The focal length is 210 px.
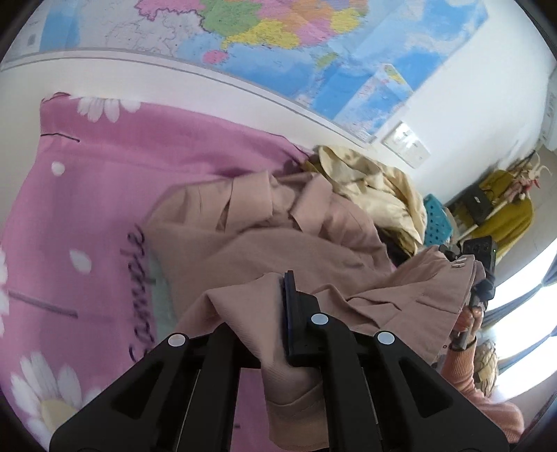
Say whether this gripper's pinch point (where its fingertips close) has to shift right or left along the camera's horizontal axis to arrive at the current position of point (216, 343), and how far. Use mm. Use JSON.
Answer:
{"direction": "left", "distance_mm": 22}

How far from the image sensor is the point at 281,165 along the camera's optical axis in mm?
464

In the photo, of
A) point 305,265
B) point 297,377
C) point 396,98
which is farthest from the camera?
point 396,98

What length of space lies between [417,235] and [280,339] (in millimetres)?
584

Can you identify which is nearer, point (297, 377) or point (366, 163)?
point (297, 377)

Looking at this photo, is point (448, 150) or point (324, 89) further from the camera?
point (448, 150)

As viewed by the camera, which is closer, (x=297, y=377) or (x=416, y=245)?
(x=297, y=377)

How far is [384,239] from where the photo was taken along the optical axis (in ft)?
1.75

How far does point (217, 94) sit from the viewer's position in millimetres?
304

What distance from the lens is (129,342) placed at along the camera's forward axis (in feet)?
0.52

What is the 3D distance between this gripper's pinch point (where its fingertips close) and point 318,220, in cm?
28.3

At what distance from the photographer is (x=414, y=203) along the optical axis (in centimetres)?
49.4

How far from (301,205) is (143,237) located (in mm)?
267

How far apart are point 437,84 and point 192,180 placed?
23.46 inches

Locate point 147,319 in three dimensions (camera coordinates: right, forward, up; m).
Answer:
(-0.145, 0.186, -0.102)

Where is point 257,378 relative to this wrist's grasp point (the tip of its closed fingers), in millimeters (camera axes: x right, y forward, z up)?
(-27, 79, -149)

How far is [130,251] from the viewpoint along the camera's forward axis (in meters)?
0.21

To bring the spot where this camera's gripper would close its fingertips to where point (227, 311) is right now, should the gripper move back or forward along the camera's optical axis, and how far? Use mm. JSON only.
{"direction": "back", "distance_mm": 54}

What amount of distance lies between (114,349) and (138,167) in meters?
0.27

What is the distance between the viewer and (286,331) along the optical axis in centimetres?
7.7

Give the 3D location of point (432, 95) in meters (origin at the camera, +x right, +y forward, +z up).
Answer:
(0.385, 0.366, 0.330)

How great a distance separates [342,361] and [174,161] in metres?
0.41

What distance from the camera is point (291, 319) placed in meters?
0.08

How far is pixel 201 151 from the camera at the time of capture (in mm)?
367

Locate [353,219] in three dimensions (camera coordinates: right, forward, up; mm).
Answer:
(148, 418, 13)

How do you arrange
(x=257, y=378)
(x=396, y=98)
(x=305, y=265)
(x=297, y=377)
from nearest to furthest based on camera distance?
(x=297, y=377), (x=257, y=378), (x=305, y=265), (x=396, y=98)

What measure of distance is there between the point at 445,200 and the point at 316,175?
110.6 cm
